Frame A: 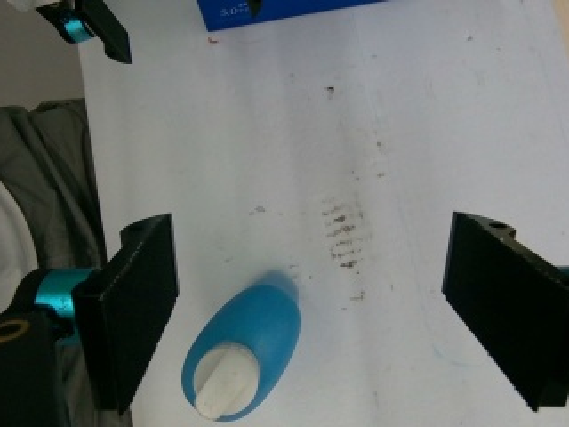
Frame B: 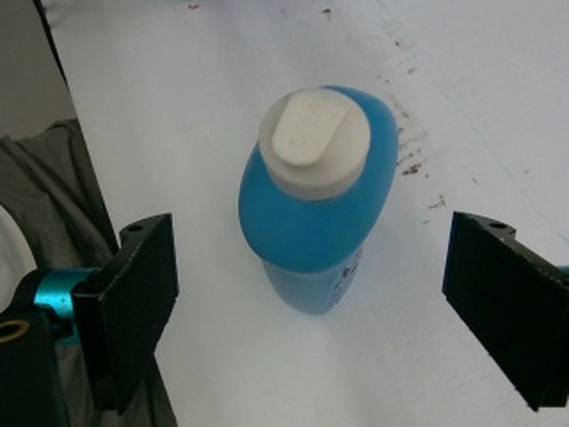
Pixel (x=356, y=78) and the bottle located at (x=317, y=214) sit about 0.257 m from each other.
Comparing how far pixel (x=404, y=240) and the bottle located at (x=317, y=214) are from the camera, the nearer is the bottle located at (x=317, y=214).
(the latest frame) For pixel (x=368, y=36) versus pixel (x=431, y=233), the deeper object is pixel (x=368, y=36).
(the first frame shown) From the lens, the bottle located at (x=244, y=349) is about 0.203 m away.
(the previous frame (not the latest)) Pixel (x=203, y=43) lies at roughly 0.411 m from the camera.
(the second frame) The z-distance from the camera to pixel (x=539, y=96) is 0.322 m.
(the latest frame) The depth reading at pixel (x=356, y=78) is 0.343 m.
